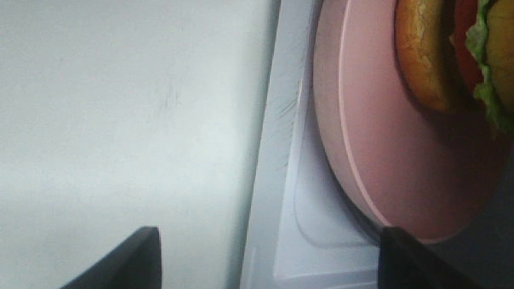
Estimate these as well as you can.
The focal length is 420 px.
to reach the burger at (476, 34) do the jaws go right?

yes

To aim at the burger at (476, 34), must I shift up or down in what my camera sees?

up

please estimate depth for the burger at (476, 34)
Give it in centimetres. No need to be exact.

23 cm

